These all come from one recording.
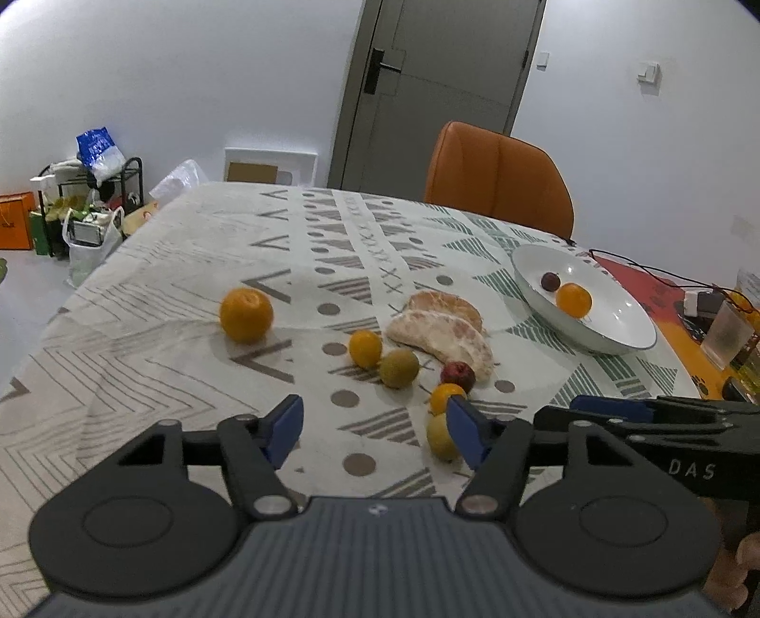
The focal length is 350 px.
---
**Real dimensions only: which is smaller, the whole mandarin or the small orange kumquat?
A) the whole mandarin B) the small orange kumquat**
B)

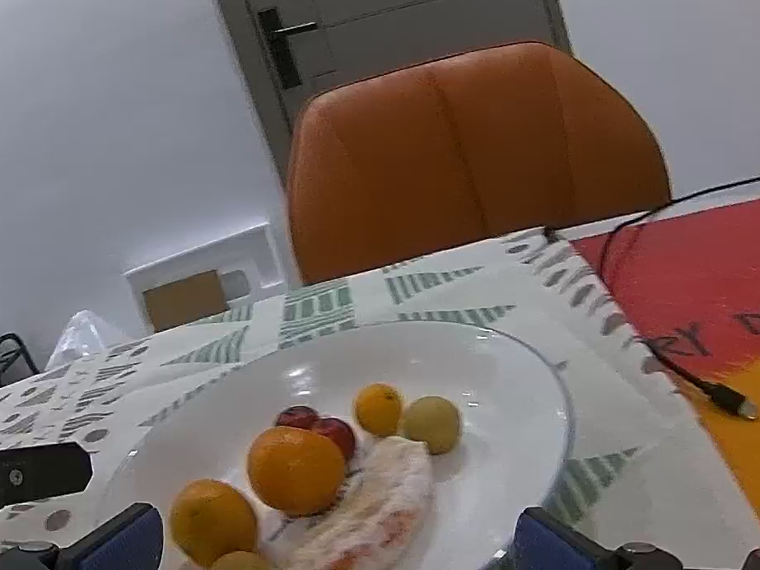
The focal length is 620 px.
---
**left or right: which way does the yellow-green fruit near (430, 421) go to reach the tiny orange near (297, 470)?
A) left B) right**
A)

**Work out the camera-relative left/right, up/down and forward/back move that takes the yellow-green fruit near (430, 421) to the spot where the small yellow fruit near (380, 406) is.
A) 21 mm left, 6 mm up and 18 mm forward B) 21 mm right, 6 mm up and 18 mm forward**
A)

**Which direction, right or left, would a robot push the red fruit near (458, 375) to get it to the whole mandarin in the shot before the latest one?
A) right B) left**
B)

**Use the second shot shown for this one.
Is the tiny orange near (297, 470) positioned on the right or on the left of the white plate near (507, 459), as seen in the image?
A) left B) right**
A)

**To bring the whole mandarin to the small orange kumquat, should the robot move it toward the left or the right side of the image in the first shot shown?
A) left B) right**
B)

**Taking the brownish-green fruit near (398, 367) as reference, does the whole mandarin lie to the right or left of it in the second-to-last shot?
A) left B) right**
A)

